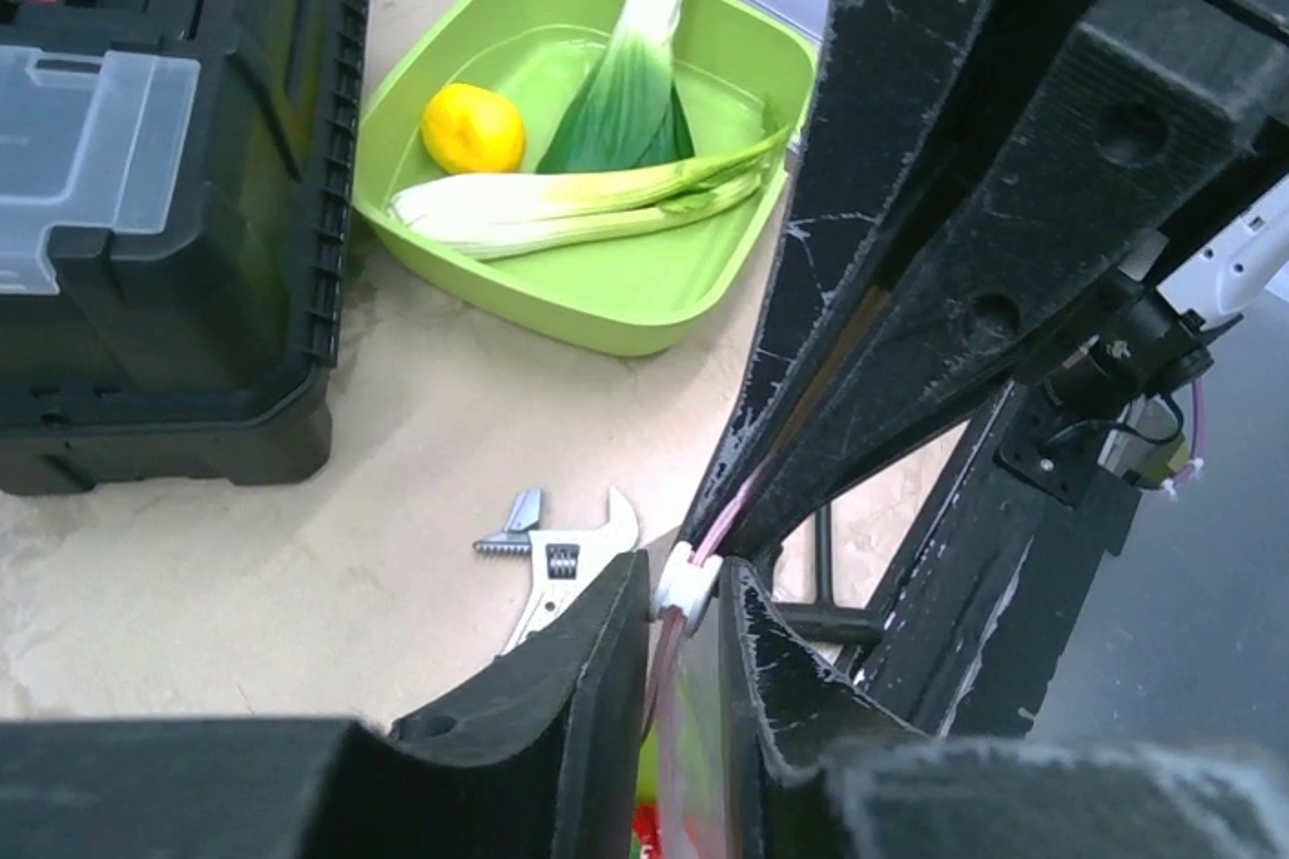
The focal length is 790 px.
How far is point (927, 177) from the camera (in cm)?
11.5
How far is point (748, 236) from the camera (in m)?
0.547
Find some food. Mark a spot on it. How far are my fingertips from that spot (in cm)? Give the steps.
Where the fingertips would meet: pixel (683, 571), depth ≈ 14.8 cm
Food: pixel (473, 126), depth ≈ 56.0 cm
Ahead = object depth - fingertip depth = 56.0 - 14.8 = 41.2 cm
Right of the fingertips ≈ -17.1 cm
Down from the fingertips ≈ -24.9 cm
Distance = √(ahead² + right² + down²) = √(41.2² + (-17.1)² + (-24.9)²) = 51.1 cm
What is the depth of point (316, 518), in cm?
47.4
